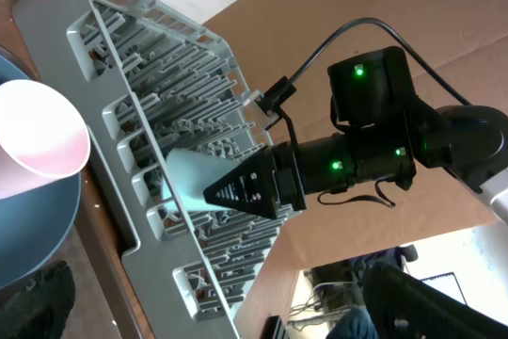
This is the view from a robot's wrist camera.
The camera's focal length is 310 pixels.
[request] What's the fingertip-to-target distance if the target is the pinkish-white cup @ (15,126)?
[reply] 22 centimeters
